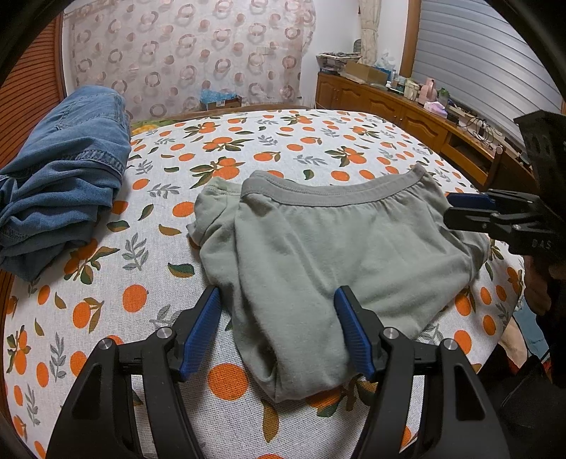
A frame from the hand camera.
Of the grey-green soft knit pants located at (339,254) and the bed located at (289,141), which one is farther from the camera? -> bed
How much distance lies between the bed located at (289,141) and the grey-green soft knit pants located at (339,254), point to point? In m, please. -> 0.205
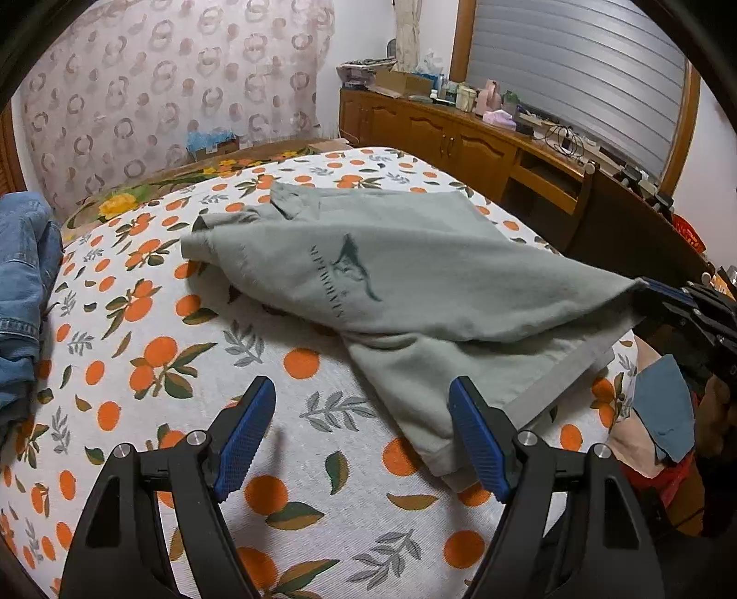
Of the spot at pixel (388,460) and the orange-print bedspread located at (152,350), which one is farther from the camera? -> orange-print bedspread located at (152,350)
How much distance lies between the orange-print bedspread located at (152,350) and the spot at pixel (482,495), point to point? In m, please. -> 0.220
